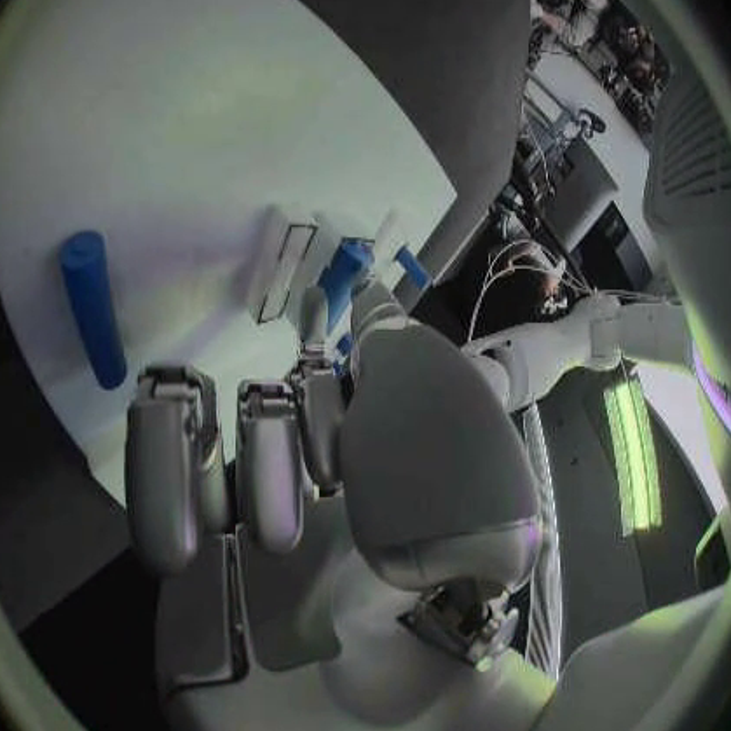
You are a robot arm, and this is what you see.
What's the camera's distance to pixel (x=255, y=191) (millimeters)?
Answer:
Looks like 79 millimeters.
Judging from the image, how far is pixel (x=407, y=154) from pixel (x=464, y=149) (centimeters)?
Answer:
Best guess: 11.6 centimeters.
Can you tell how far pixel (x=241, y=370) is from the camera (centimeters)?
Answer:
About 16.7 centimeters.
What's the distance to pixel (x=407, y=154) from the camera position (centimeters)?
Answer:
Estimated at 13.5 centimeters.
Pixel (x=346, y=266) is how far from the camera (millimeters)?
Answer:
It's about 130 millimeters away.
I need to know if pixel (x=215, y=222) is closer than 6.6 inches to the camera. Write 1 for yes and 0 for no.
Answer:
1
